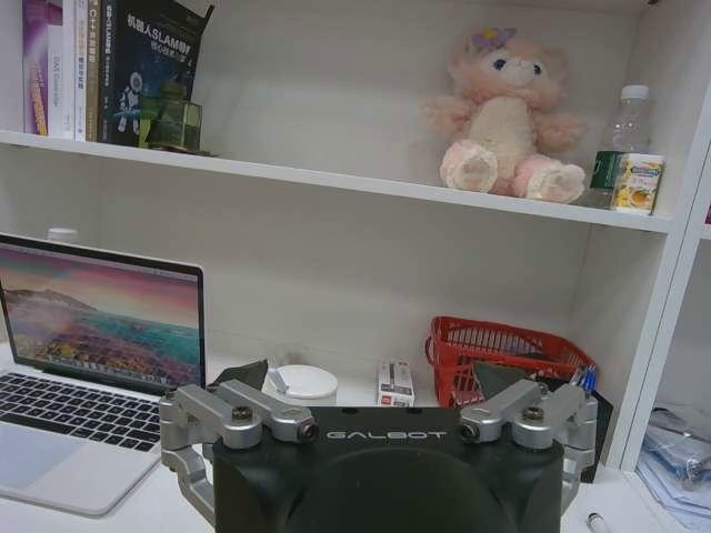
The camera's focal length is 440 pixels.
What is the true 3D distance from point (624, 131) to point (633, 134)?
1.3 centimetres.

How much distance separates the camera from point (624, 131)?
61.3 centimetres.

Which is closer to where the photo was taken from, point (234, 136) or point (633, 134)?
Point (633, 134).

Could you tell me how far apart point (292, 59) and point (234, 136) really are?
18.0 centimetres.

How far away does point (574, 319) sit from the point where this was shot?
78.2 centimetres.

How far away does point (482, 212) sit from the point where this was shot?
79.4 centimetres.

How far away does point (292, 59) sit from the point where this was shot?
79.9 centimetres.

